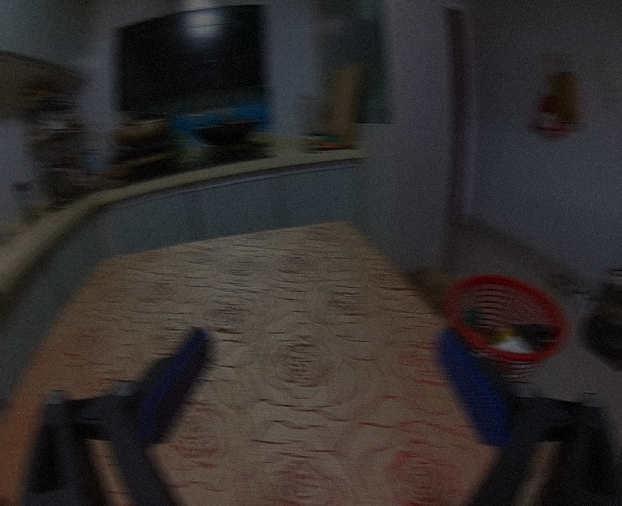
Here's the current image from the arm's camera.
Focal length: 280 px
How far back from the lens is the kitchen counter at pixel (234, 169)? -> I'd say 105.7cm.
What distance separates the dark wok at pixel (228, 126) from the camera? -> Roughly 108.0cm from the viewpoint.
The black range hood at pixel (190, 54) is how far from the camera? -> About 110.3cm.
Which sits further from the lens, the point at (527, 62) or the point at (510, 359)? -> The point at (527, 62), it's more distant.
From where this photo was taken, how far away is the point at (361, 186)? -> 125.2cm.
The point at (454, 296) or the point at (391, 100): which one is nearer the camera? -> It looks like the point at (454, 296) is nearer.
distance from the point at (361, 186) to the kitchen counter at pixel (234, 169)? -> About 57.1cm.
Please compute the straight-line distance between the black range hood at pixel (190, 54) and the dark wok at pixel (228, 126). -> The distance is about 58.1cm.
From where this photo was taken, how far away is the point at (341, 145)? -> Approximately 121.3cm.
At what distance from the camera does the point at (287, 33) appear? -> Approximately 129.2cm.
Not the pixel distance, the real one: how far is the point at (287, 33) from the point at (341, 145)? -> Somewhere around 86.3cm.
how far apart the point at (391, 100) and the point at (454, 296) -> roughly 78.5cm
